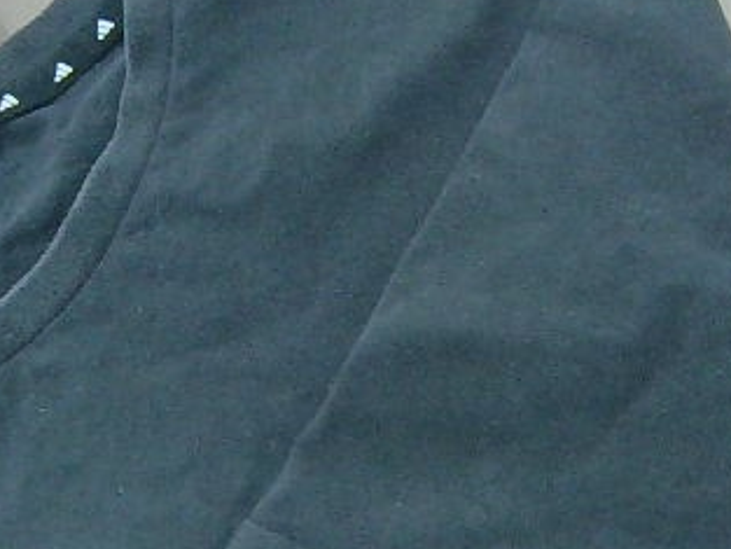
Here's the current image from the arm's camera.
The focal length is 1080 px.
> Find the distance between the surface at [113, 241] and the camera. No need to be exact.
approximately 0.32 m
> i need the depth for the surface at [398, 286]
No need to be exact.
approximately 0.28 m
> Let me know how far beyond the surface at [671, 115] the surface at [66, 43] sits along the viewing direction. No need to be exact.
approximately 0.06 m
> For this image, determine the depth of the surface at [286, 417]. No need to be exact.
approximately 0.29 m
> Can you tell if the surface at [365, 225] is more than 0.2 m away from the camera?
yes
